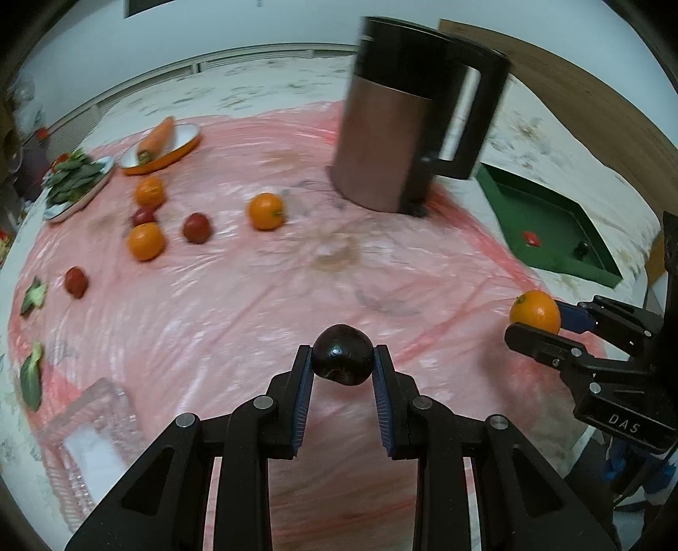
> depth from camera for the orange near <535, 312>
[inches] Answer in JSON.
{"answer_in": 4.8}
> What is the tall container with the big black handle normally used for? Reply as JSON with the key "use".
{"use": "holding and pouring liquids"}
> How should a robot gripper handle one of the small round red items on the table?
Grip it gently around its sides so that it isn't crushed or bruised.
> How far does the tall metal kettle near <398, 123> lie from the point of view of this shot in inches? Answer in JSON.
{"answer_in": 8.9}
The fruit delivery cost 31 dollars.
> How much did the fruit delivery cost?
31 dollars
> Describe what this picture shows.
A gripper holds a dark round object above a table covered in pinkish plastic, with fruit, vegetables, a tall jug and a green tray around it, while another gripper on the right holds an orange fruit.
